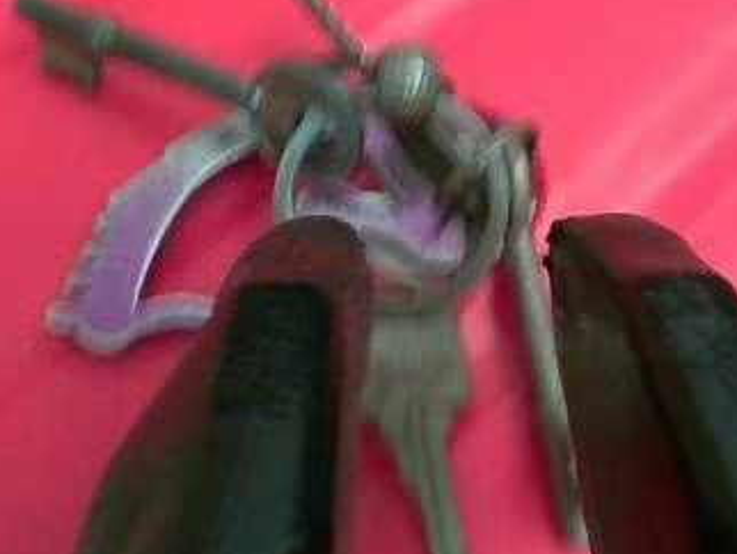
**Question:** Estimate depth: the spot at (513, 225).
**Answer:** The camera is 5.4 inches from the spot at (513, 225).

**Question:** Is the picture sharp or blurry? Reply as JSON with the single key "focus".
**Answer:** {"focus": "blurry"}

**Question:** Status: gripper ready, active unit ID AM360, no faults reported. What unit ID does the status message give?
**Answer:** The unit ID given is AM360.

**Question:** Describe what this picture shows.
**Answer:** Two dark gripper fingers are positioned over a bunch of metal keys with a purple and silver attachment, lying on a bright pink surface.

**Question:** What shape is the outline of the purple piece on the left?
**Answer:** Curved, with a bumpy outer edge

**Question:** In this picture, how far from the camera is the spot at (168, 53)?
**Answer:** Approximately 5.9 inches.

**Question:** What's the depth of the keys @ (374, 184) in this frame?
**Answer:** It's about 5.8 inches away.

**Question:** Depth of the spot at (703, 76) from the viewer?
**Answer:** 6.0 inches or so.

